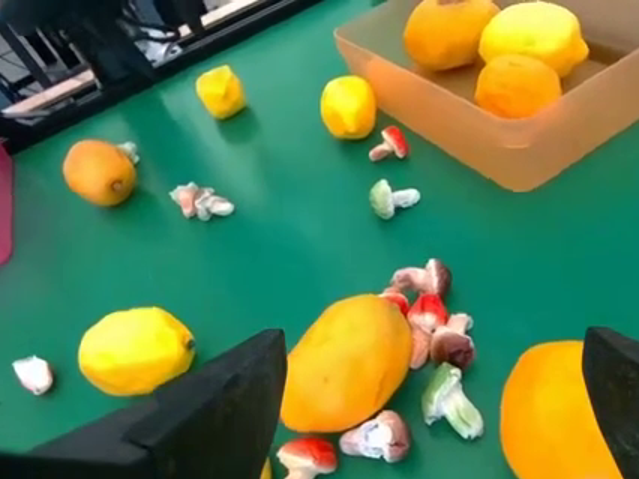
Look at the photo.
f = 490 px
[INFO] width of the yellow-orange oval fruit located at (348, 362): 5 cm.
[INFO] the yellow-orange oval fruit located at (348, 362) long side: 8 cm.
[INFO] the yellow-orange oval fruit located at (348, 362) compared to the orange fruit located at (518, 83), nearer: The yellow-orange oval fruit.
